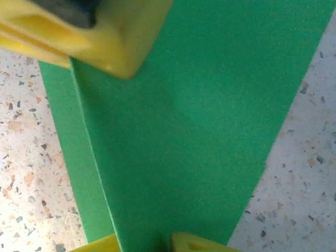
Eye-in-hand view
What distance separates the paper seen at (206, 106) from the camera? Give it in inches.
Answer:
4.2 in
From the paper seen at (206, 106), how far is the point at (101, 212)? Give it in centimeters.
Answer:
5.3 cm
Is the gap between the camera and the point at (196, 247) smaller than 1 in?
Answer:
no
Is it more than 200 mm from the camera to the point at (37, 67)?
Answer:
no
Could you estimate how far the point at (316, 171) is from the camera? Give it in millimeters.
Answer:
112 mm
